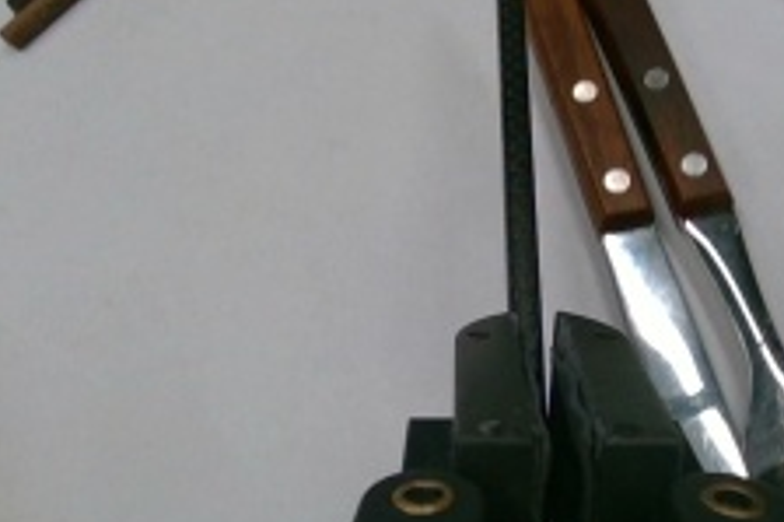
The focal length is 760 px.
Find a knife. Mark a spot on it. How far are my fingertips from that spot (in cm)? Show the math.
Where the fingertips would meet: at (518, 363), depth ~ 11.2 cm
Knife: at (610, 180), depth ~ 17.0 cm
Forward = object depth - fingertip depth = 17.0 - 11.2 = 5.8 cm
Right of the fingertips ~ 2.5 cm
Down from the fingertips ~ -3.7 cm
Distance = sqrt(forward**2 + right**2 + down**2) = sqrt(5.8**2 + 2.5**2 + (-3.7)**2) = 7.3 cm
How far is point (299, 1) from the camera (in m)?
0.22
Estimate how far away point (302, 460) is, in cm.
15.7
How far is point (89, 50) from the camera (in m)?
0.22
